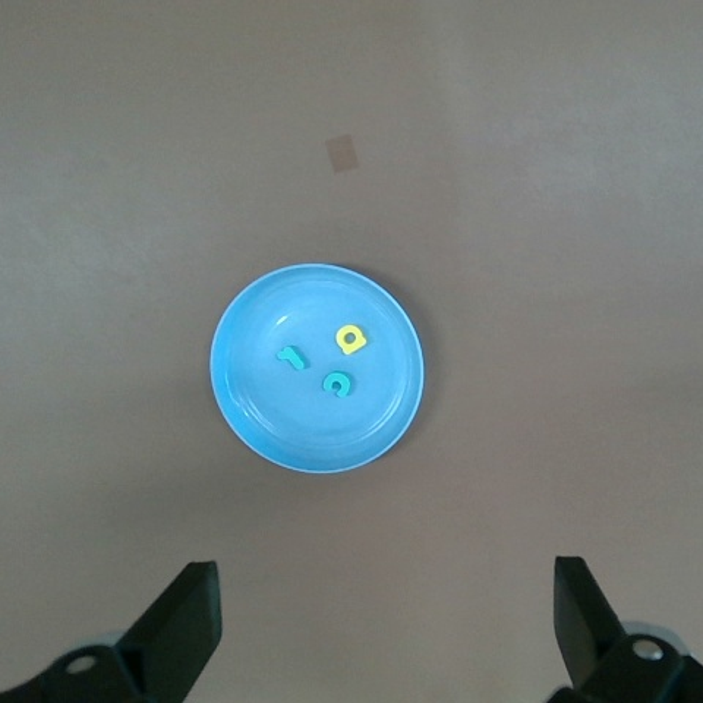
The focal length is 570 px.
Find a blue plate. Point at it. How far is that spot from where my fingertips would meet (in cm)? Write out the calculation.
Where the fingertips would meet: at (390, 572), depth: about 16.4 cm
Blue plate: at (320, 402), depth: about 54.6 cm
Forward = object depth - fingertip depth = 54.6 - 16.4 = 38.2 cm
Right of the fingertips: about -9.2 cm
Down from the fingertips: about -2.0 cm
Straight-line distance = sqrt(forward^2 + right^2 + down^2) = sqrt(38.2^2 + (-9.2)^2 + (-2.0)^2) = 39.3 cm
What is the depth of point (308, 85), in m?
0.498
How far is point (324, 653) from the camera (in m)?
0.606
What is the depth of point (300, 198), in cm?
51.7
